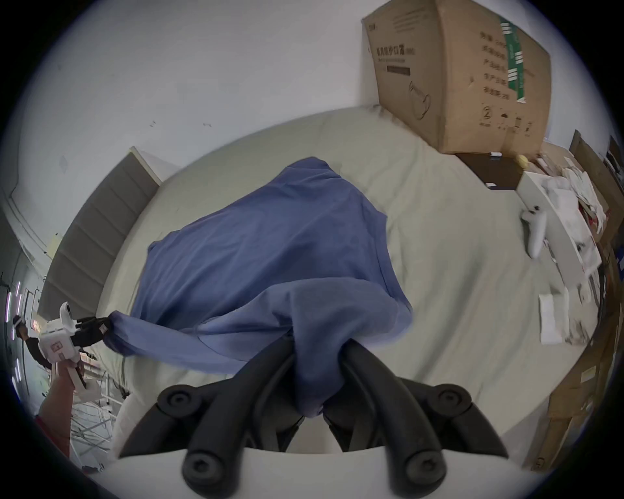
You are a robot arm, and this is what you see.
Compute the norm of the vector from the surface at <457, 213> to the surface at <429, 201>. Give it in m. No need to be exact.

0.06 m

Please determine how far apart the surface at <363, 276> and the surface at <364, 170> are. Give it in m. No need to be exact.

0.27 m

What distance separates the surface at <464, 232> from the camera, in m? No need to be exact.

0.25 m

